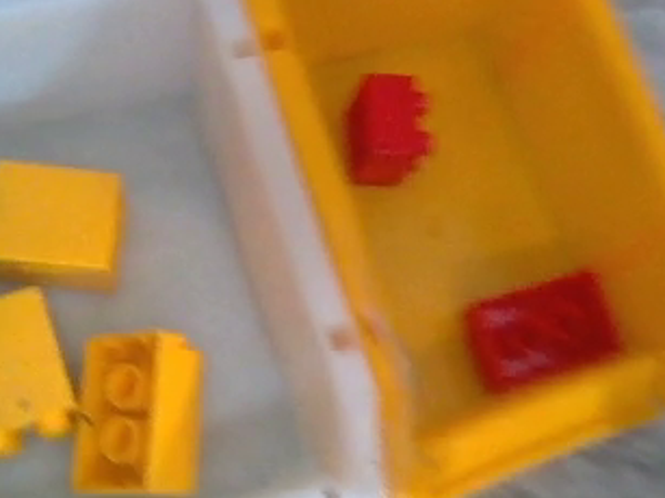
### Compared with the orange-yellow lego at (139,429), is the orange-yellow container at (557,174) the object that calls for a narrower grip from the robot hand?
no

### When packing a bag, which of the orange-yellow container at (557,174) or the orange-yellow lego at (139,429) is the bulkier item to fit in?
the orange-yellow container

